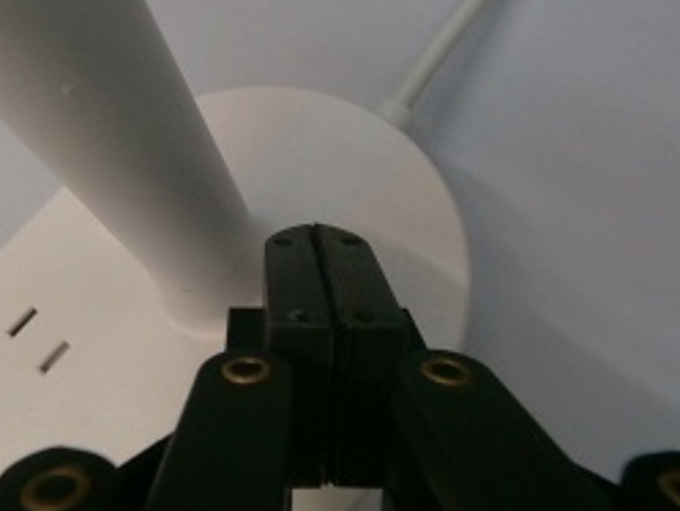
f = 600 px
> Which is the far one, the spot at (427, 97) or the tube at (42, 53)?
the spot at (427, 97)
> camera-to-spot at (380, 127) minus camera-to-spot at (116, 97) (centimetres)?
about 7.1 centimeters
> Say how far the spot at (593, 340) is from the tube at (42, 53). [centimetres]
about 12.6 centimeters
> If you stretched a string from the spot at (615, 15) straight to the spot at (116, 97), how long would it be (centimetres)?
about 16.0 centimeters
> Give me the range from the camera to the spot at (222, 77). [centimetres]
about 18.6 centimeters
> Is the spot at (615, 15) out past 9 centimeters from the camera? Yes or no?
yes
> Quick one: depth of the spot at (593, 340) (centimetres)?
about 14.1 centimeters
